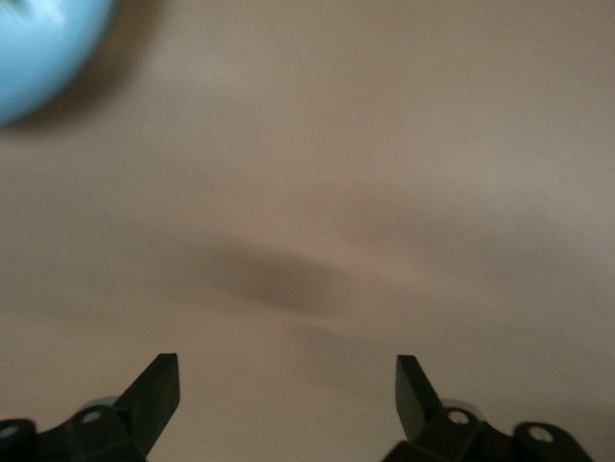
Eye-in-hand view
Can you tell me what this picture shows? Two black gripper fingers reach in from the bottom edge over a mostly empty beige-brown surface, with part of a blurry, light blue rounded object in the top-left corner.
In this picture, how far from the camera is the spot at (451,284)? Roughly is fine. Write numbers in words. Eight inches.
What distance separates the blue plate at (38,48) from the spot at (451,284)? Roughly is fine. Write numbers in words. Ten inches.
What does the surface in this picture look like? Plain, smooth and beige-brown
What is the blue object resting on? A plain beige-brown surface
